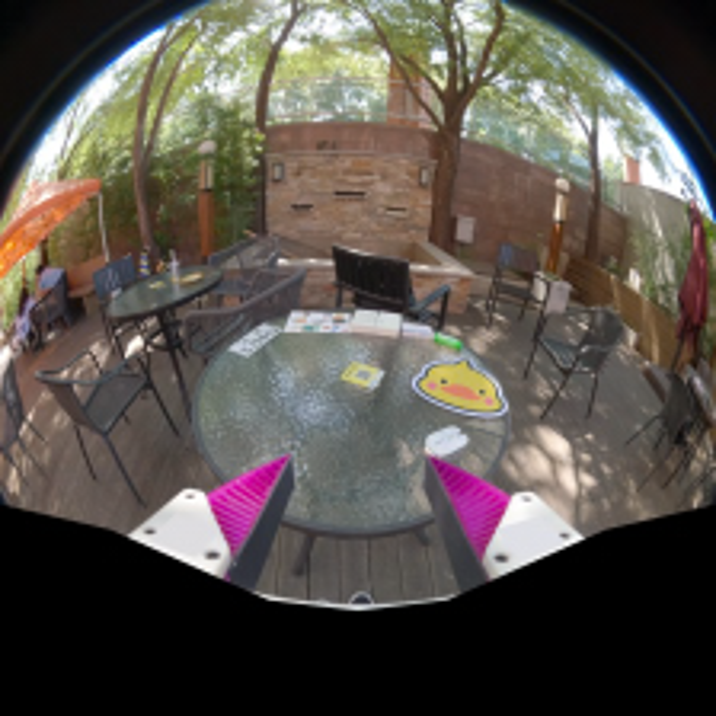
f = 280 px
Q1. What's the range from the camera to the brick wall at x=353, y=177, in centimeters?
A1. Approximately 357.2 centimeters.

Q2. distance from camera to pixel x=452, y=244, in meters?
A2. Close to 4.258 meters.

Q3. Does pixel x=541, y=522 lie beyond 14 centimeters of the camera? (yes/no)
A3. No

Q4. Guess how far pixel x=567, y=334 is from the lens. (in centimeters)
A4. Estimated at 276.0 centimeters.

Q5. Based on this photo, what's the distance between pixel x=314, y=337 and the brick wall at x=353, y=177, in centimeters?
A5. The distance is about 379.8 centimeters.

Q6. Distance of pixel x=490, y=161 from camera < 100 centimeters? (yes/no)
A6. No

